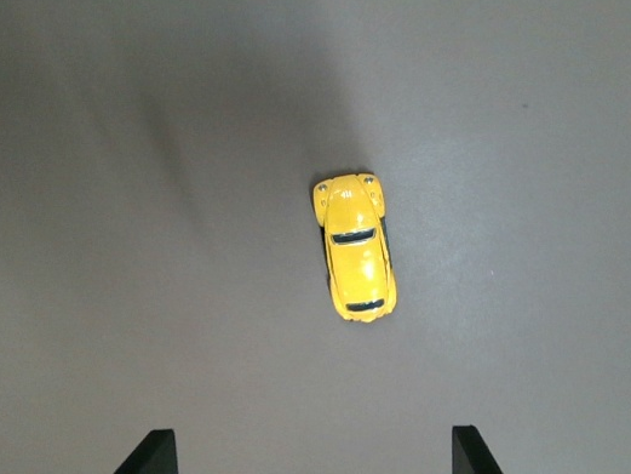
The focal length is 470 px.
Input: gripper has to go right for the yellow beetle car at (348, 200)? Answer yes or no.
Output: yes
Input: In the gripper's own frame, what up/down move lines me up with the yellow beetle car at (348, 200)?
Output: 0.083 meters up
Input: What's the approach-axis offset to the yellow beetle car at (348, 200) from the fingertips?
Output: about 0.142 meters
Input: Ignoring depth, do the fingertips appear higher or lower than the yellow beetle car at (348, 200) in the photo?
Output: lower
